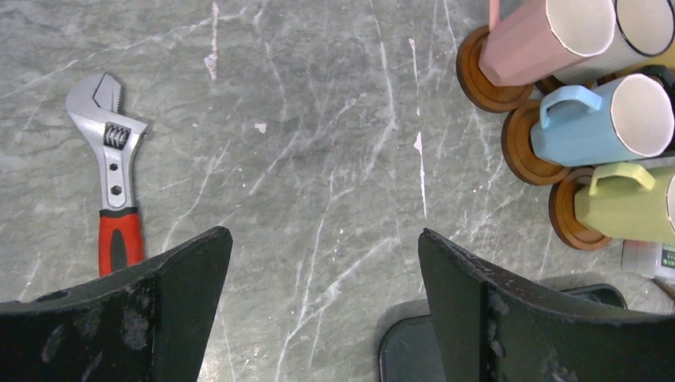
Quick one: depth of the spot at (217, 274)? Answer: 133 mm
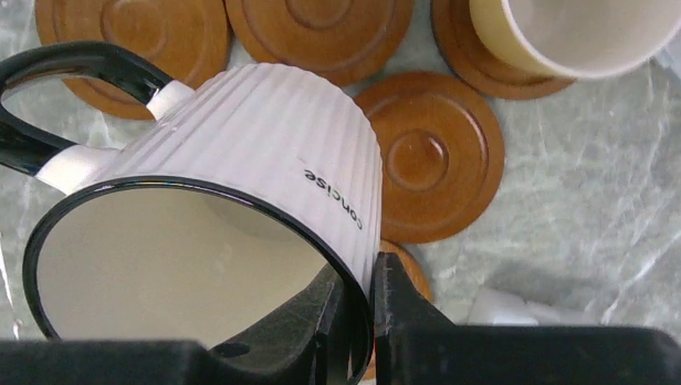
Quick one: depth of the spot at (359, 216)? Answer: 125 mm
